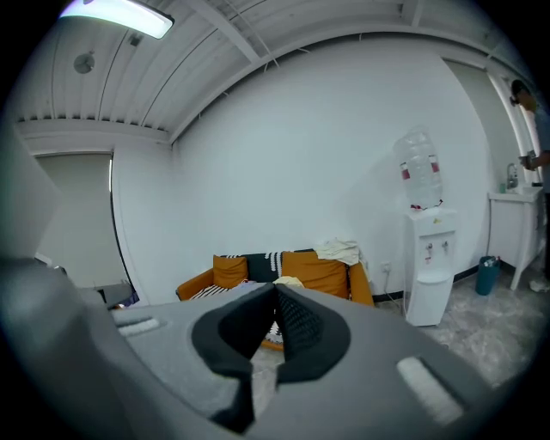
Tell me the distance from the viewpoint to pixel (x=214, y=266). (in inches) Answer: 54.7 in
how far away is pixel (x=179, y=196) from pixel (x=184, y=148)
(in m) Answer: 0.815 m
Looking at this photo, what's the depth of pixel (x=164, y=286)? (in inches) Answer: 53.6 in
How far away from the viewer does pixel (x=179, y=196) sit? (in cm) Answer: 186.6 cm
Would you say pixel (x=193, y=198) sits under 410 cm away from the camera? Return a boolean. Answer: true
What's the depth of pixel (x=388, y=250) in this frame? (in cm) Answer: 83.2 cm
